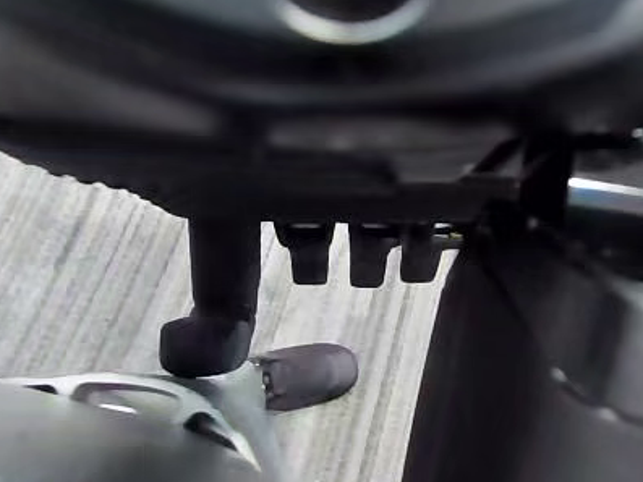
[request] Depth of point (632, 175) from the viewer? [cm] Round it. Return JSON.
[reply] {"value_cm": 5}
[request] depth of point (10, 418)
[cm] Round it. Return JSON.
[reply] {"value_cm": 7}
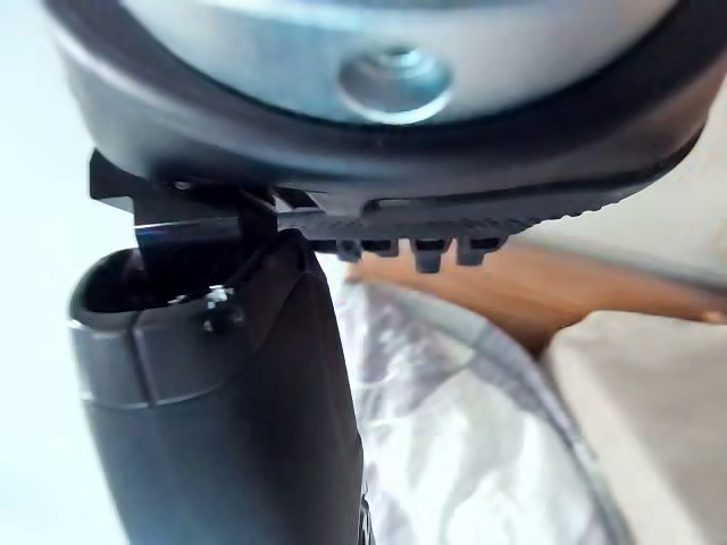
[request] Depth of point (506, 224) from the viewer? [cm] Round it. Return JSON.
[reply] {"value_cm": 7}
[request] depth of point (350, 511)
[cm] Round it. Return JSON.
[reply] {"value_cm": 8}
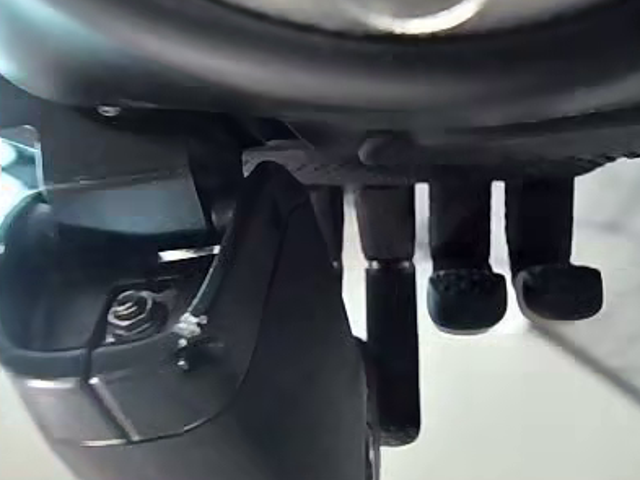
[request] Depth of point (162, 327) from the viewer? [cm] Round it. Return JSON.
[reply] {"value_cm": 5}
[request] depth of point (639, 117)
[cm] Round it. Return JSON.
[reply] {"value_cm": 6}
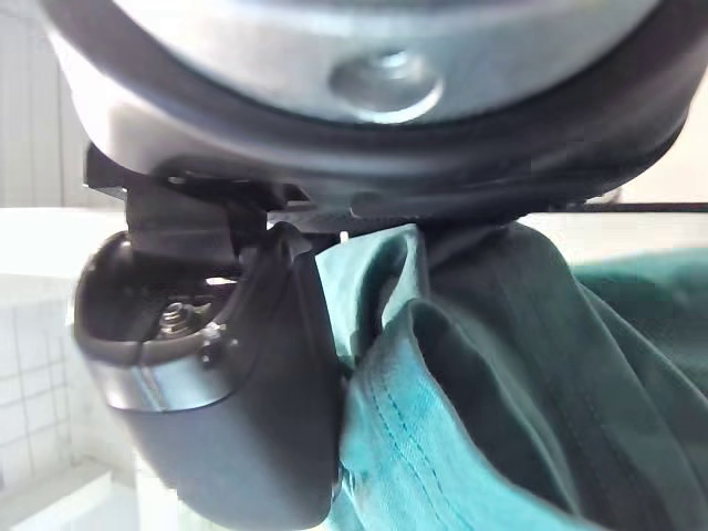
[request] Depth of point (89, 48) from the viewer? [cm] Round it. Return JSON.
[reply] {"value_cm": 4}
[request] depth of point (600, 476)
[cm] Round it. Return JSON.
[reply] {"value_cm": 8}
